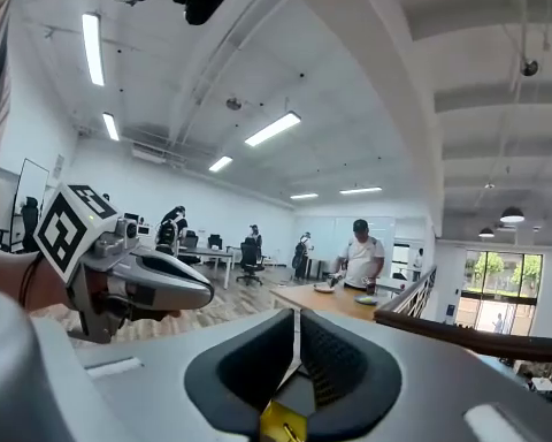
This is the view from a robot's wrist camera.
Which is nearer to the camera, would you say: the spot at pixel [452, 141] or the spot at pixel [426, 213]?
spot at pixel [452, 141]
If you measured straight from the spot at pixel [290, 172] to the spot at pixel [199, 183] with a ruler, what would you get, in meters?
3.10
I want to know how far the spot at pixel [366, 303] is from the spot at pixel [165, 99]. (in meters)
4.59
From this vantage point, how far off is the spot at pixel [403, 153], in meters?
3.40
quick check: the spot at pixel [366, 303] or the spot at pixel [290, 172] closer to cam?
spot at pixel [366, 303]
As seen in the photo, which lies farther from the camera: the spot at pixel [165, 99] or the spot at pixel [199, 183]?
spot at pixel [199, 183]
